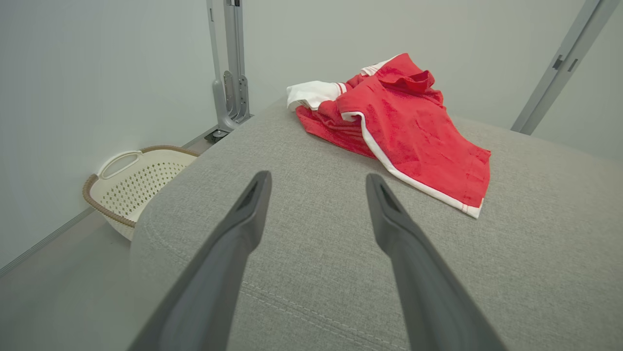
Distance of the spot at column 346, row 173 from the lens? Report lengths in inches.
Around 11.0in

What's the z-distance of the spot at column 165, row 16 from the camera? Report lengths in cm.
Around 53.7cm

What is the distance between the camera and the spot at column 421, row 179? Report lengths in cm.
Around 27.0cm

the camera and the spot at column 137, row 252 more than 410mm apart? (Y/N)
N

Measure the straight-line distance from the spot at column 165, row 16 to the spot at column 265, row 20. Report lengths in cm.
Around 27.5cm

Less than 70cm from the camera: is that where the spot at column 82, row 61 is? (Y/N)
Y

